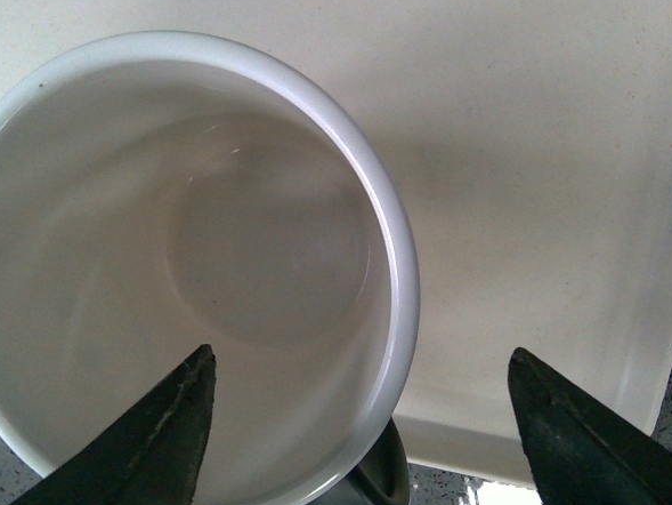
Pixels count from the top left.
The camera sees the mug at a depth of 163mm.
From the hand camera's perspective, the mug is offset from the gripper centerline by 8mm up.
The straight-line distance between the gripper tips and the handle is 30mm.
